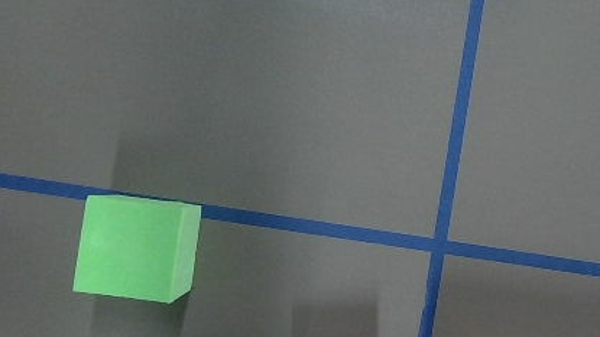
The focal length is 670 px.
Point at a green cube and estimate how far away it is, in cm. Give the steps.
Location: (136, 253)
Edges: (80, 241), (193, 255)
Apparent size = √((193 − 80)² + (255 − 241)²) = 114 px
Physical size ≈ 7.1 cm
Depth = focal length × physical size ÷ apparent size = 670 × 7.1 ÷ 114 = 41.7 cm
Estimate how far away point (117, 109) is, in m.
0.48
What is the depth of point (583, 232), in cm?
49.9
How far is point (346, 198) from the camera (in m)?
0.49
